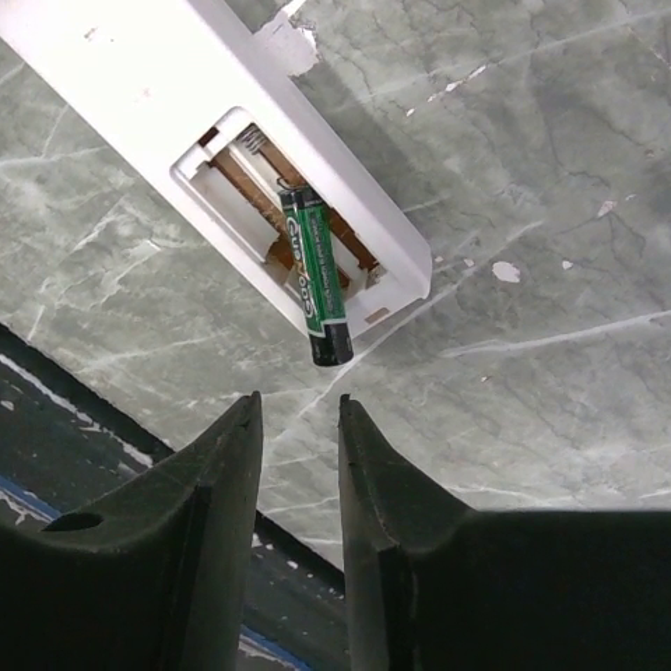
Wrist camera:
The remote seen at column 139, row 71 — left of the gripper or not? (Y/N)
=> Y
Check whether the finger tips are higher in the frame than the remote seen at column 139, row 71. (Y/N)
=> N.
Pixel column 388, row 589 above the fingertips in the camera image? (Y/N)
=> N.
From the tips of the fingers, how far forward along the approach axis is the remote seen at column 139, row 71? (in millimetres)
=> 37 millimetres along the approach axis.
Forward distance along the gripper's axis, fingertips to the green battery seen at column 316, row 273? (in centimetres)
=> 1.8 centimetres.
